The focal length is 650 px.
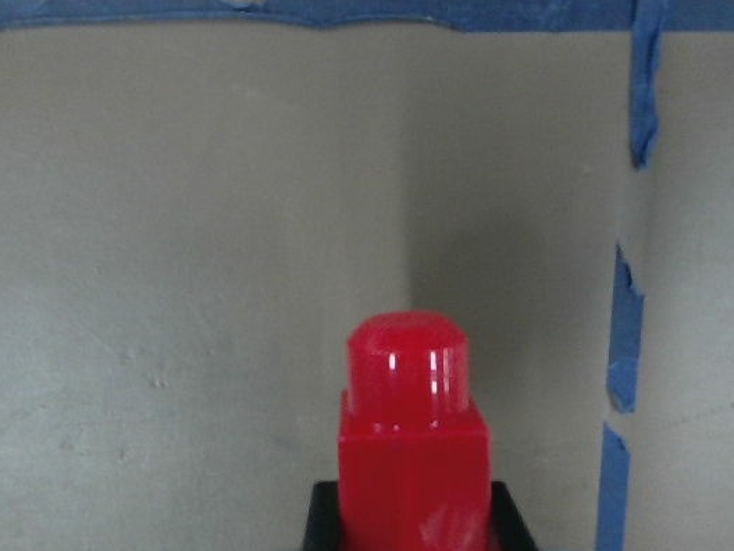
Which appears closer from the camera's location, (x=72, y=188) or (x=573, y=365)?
(x=72, y=188)

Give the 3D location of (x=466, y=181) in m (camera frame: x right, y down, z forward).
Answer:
(0.029, -0.027, 0.188)

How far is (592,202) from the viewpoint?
0.631 feet

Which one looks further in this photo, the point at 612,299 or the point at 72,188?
the point at 612,299

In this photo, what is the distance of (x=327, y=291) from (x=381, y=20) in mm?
77

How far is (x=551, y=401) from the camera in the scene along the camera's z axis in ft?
0.673

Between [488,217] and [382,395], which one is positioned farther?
[488,217]

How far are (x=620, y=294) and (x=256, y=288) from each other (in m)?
0.111

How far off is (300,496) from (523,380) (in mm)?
79

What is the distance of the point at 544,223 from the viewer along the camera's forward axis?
192 millimetres

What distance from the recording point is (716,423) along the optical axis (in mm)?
212

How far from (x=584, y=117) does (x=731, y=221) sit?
2.26 inches

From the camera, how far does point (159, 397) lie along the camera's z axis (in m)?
0.194

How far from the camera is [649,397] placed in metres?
0.208

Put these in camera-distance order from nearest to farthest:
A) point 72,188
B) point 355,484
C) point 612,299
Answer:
point 355,484
point 72,188
point 612,299

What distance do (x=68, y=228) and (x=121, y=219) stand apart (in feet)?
0.049

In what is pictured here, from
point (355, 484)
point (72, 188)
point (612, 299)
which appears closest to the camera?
point (355, 484)

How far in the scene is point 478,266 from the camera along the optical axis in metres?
0.194

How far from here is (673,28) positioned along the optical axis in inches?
7.22

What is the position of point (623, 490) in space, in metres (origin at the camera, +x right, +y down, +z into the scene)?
(0.085, 0.072, 0.215)

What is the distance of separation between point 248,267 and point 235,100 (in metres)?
0.047

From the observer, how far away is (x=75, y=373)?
0.190m

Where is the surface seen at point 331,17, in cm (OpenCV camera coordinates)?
(-1.0, -6.9, 17.5)
